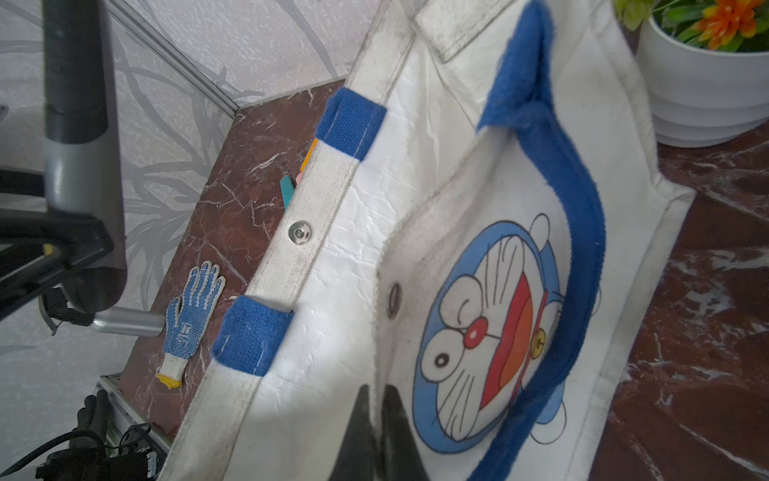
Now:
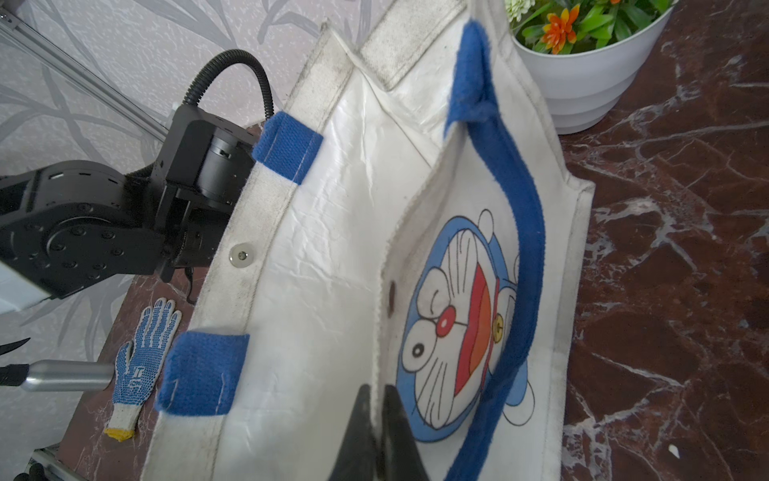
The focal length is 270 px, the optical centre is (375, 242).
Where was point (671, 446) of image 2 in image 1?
out of view
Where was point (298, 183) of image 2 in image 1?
moved
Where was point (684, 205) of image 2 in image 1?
out of view
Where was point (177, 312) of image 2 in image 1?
[221, 277]
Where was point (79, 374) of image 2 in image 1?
[136, 321]
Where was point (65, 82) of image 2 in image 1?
[125, 33]
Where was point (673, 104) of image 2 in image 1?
out of view
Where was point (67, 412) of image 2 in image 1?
[125, 348]
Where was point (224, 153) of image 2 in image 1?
moved
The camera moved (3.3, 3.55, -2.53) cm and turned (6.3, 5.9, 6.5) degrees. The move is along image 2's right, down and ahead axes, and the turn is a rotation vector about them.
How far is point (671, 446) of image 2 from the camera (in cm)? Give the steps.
Same point in image 1: out of view, so can't triangulate
Depth: about 20.7 cm
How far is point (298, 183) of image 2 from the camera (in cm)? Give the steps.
Same point in image 1: it moved, so can't triangulate
Depth: about 17.5 cm
